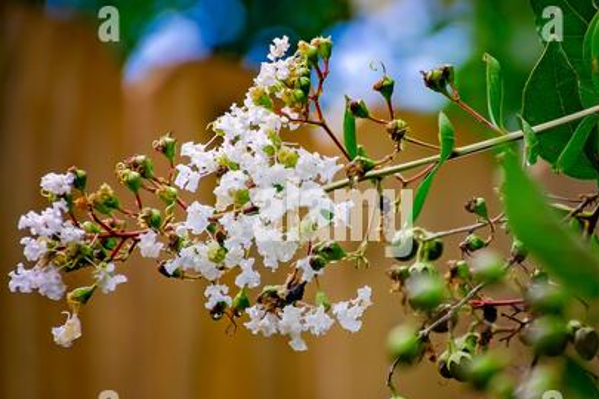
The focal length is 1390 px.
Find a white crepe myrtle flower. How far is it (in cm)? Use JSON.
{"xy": [37, 281], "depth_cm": 48.9}
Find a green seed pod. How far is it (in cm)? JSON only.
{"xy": [547, 336], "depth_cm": 45.0}
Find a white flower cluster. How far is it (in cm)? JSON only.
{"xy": [219, 229], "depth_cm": 49.2}
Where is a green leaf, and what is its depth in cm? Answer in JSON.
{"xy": [552, 99], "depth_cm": 52.7}
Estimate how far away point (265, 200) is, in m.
0.475
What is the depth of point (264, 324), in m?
0.495
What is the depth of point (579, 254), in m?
0.360
